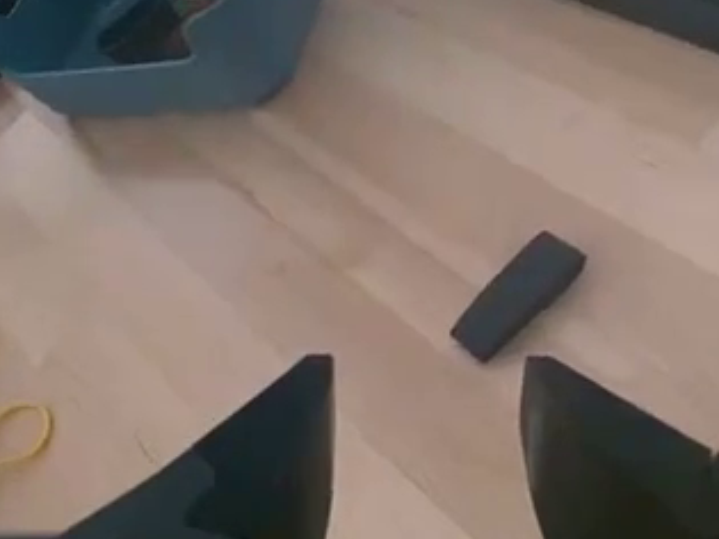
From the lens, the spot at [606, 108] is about 35 cm away.
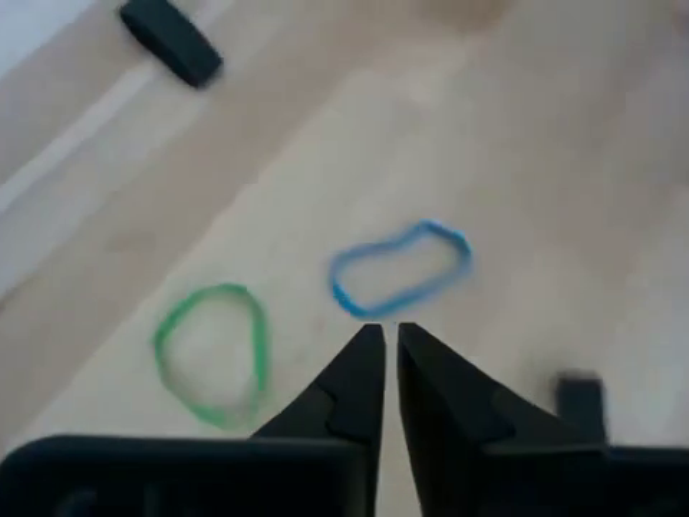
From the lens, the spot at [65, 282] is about 21 cm away.
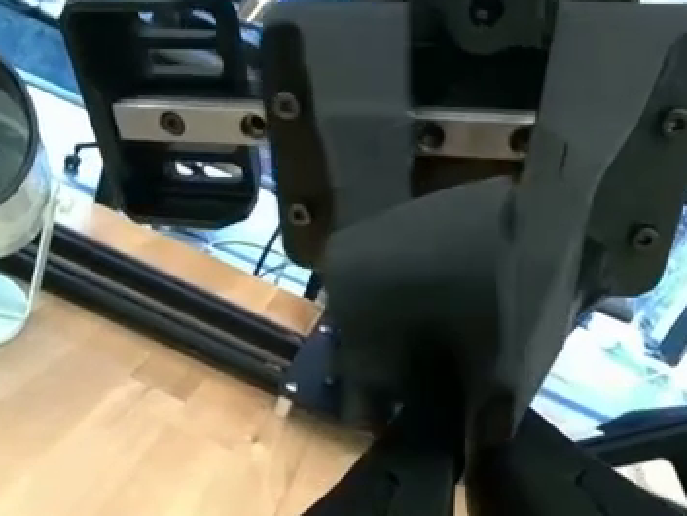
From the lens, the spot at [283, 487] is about 42 cm away.
